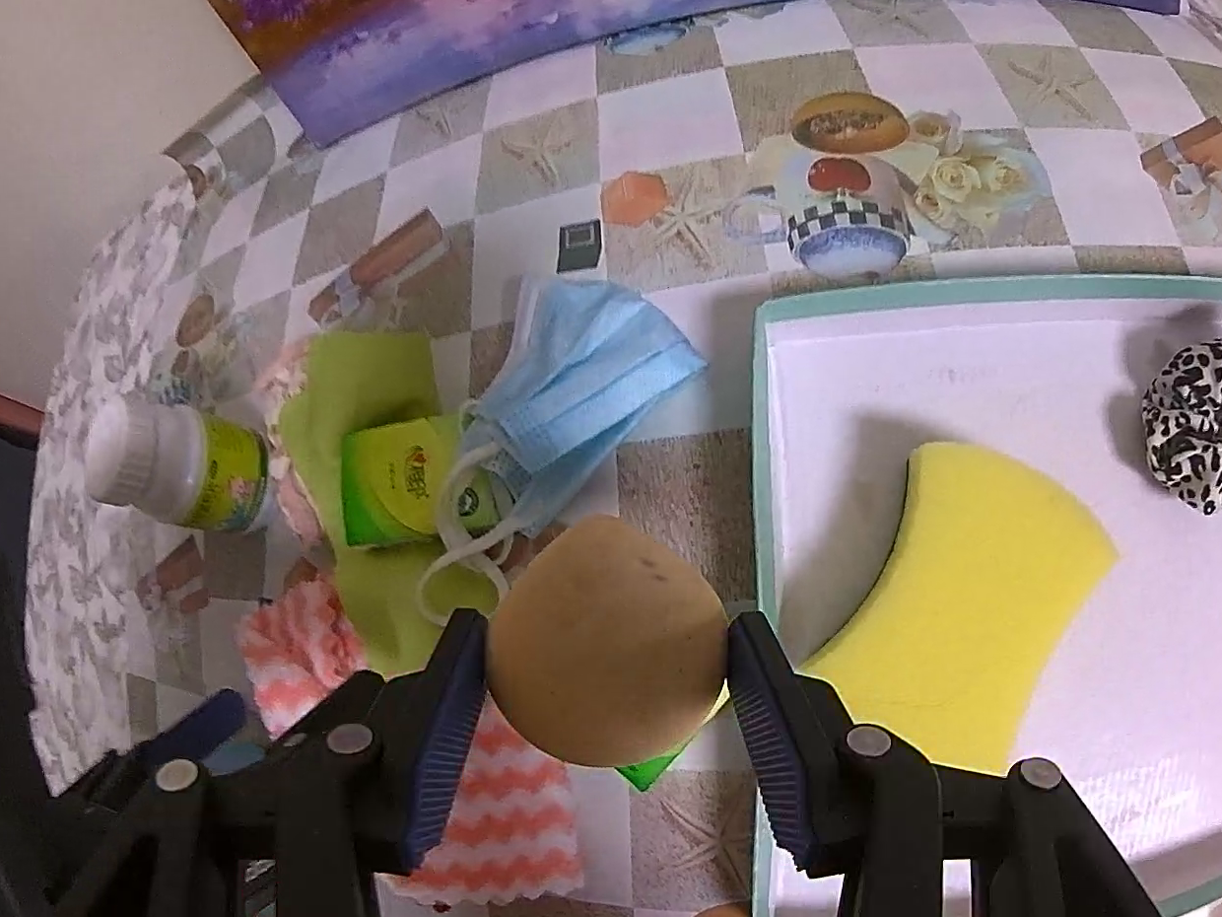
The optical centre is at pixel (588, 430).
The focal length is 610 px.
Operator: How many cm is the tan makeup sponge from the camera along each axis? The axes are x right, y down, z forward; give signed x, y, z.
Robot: 0.1, 3.4, 10.4
